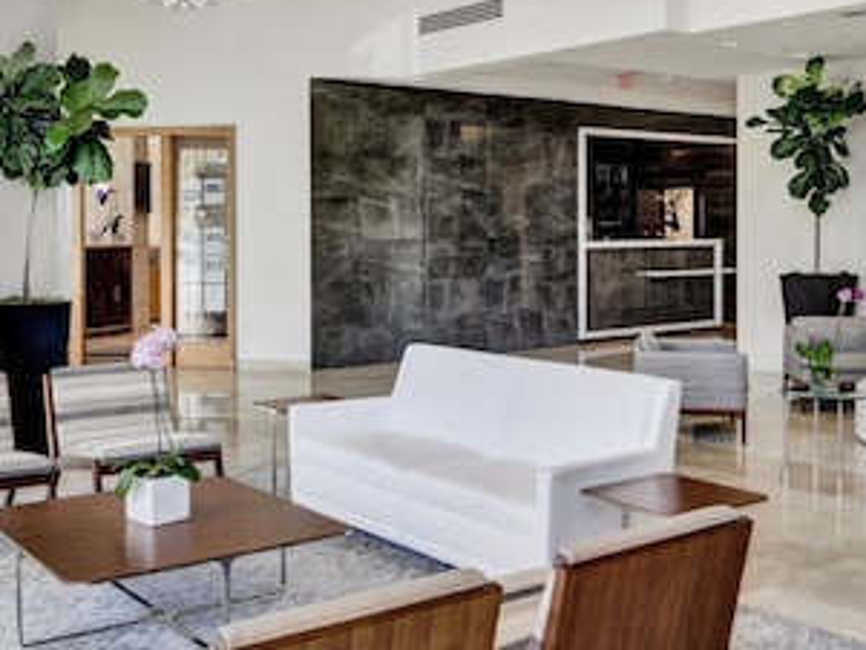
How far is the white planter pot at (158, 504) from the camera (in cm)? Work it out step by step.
Endpoints: (123, 502), (192, 501)
Actual span ≈ 24.9 cm
Apparent span = √((192 − 123)² + (502 − 501)²) = 69 px
Focal length ≈ 1090 px
Depth = focal length × actual span / apparent span = 1090 × 24.9 / 69 = 393.3 cm
